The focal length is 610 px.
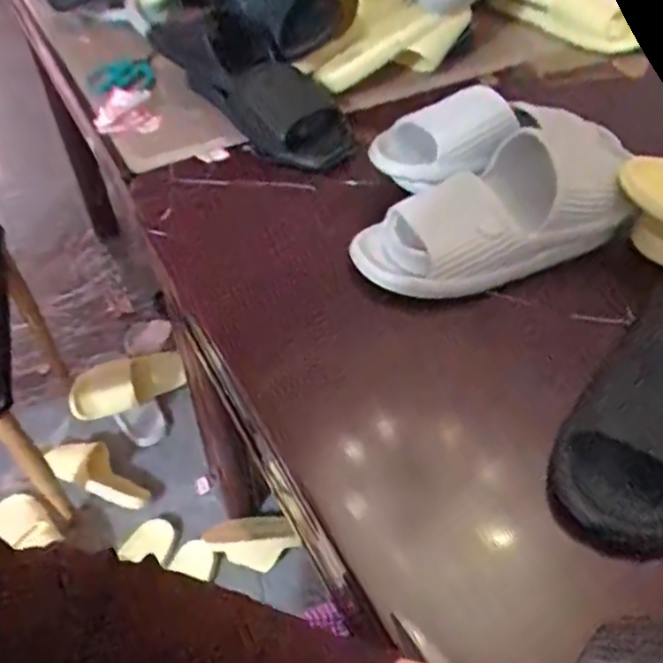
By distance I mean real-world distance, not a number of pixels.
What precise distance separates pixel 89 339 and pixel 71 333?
58 mm

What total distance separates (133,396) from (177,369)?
0.11 meters

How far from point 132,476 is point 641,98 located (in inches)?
44.50

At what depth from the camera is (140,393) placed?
128.0cm

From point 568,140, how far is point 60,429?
3.816 feet

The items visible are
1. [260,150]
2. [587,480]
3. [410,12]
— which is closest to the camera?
[587,480]

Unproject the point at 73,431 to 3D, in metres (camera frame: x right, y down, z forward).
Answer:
(-0.554, 0.216, 1.308)

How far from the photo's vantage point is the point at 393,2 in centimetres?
81.9

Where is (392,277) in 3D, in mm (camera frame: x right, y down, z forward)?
(54, -48, 539)

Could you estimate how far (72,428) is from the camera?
1.31 m

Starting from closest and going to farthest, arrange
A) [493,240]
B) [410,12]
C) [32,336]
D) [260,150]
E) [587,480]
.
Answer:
[587,480]
[493,240]
[260,150]
[410,12]
[32,336]

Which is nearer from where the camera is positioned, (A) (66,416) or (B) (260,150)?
(B) (260,150)

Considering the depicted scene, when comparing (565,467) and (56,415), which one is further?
(56,415)

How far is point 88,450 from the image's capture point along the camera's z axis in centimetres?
120.7

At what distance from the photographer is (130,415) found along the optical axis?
1.30 m

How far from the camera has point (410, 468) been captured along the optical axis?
6.929 ft

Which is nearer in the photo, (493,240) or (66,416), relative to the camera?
(493,240)

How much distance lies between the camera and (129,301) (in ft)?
5.18

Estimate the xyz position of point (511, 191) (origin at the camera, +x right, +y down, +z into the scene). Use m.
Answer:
(0.169, -0.132, 0.572)

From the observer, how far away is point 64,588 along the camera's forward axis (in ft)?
1.00

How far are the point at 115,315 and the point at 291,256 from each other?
0.67 meters

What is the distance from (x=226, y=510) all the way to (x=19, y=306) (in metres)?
0.62

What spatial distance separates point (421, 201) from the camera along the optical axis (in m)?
0.57
